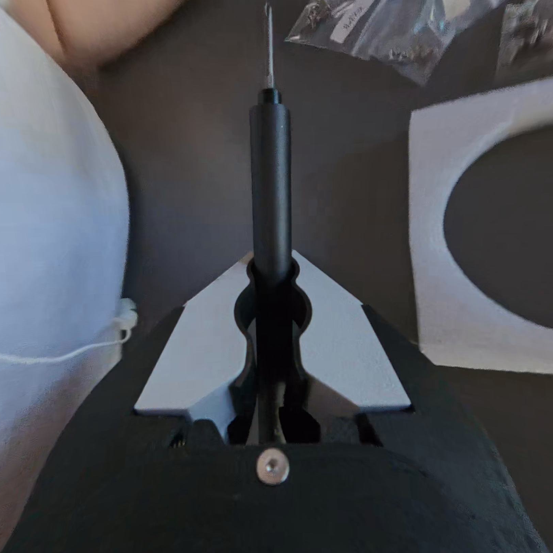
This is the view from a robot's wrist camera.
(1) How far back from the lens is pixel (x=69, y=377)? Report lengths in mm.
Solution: 150 millimeters
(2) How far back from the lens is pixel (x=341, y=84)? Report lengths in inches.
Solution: 6.3 inches
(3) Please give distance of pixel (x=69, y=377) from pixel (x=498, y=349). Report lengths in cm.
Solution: 20.5 centimeters
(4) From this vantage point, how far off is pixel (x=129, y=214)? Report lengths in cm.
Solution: 21.1 centimeters
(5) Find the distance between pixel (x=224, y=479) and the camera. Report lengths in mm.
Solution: 49 millimeters
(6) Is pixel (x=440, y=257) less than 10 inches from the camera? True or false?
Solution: true
